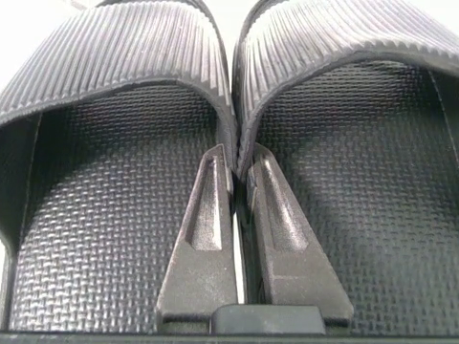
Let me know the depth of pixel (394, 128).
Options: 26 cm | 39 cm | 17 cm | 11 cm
17 cm
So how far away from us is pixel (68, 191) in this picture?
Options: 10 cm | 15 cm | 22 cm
15 cm
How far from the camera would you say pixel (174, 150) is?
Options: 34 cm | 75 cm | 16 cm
16 cm
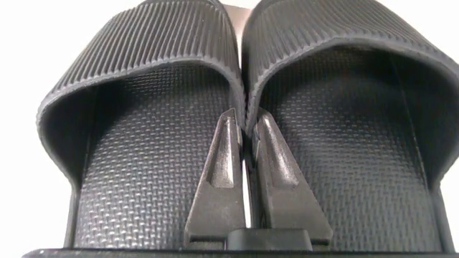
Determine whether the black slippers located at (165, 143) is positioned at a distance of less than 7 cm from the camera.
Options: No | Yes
No
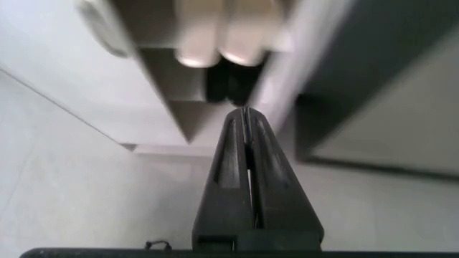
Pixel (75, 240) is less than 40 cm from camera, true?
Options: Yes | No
No
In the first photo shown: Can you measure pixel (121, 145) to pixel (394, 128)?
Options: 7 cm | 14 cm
14 cm
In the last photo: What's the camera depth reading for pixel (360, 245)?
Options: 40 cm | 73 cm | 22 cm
73 cm
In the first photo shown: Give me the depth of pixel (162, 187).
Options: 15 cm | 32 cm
15 cm
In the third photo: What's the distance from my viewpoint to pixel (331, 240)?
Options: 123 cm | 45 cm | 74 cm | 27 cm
74 cm
